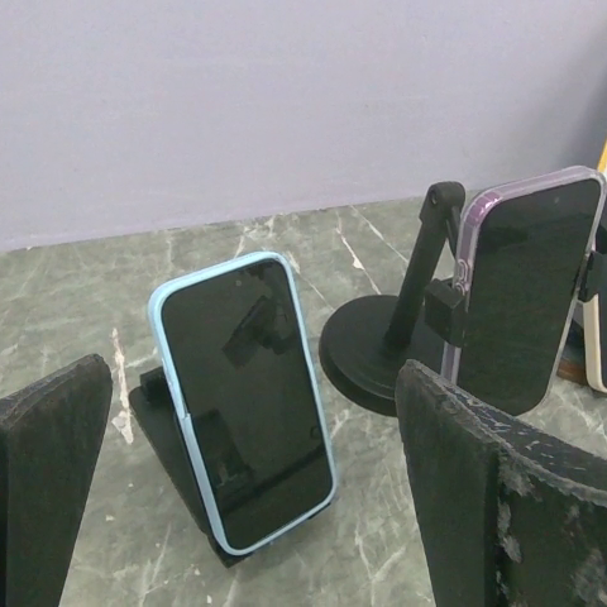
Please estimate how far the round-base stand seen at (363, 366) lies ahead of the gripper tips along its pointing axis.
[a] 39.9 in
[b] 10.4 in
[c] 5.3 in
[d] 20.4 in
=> c
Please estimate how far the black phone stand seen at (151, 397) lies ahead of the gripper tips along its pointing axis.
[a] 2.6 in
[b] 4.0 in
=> b
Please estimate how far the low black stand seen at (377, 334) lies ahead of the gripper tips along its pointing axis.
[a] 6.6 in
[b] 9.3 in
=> a
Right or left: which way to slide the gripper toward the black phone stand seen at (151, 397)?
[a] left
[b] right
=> a
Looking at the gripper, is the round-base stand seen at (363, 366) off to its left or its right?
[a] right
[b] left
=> a
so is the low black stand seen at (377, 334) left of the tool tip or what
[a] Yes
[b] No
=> b
